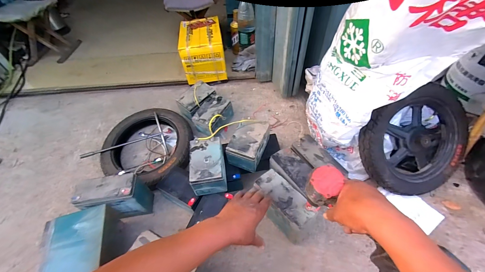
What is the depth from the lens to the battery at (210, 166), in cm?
70.1
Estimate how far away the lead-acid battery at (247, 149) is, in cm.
74.3
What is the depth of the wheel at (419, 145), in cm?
72.3
